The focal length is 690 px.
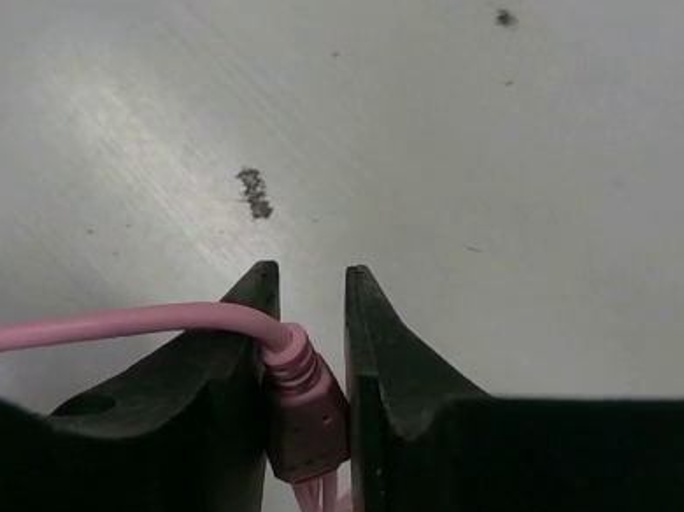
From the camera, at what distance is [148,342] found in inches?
13.79

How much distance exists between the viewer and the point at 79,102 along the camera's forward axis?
1.198 feet

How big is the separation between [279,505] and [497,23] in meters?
0.274

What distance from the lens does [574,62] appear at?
36.6cm

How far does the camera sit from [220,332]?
0.342 feet

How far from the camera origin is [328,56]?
14.47 inches

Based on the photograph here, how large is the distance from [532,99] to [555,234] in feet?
0.242

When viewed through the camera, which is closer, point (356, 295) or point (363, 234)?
point (356, 295)

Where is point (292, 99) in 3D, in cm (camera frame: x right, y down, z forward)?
(-2.7, -8.4, 36.5)

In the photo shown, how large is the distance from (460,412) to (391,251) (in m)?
0.320

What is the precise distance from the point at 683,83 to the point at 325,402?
33.1 centimetres

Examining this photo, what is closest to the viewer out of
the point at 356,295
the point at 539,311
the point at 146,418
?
the point at 146,418

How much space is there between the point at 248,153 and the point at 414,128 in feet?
0.293

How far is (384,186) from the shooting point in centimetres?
35.9

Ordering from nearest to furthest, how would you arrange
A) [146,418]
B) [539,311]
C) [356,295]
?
[146,418] < [356,295] < [539,311]

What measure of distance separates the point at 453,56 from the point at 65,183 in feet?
0.716

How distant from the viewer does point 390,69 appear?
36.6cm

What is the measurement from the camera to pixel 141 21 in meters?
0.371

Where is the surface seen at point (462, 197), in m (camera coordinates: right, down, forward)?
(0.062, -0.031, 0.358)

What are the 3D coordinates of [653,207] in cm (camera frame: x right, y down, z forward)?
(16.2, -2.5, 35.6)

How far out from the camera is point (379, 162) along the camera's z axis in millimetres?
360

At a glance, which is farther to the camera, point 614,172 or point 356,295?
point 614,172

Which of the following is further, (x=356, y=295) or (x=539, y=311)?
(x=539, y=311)
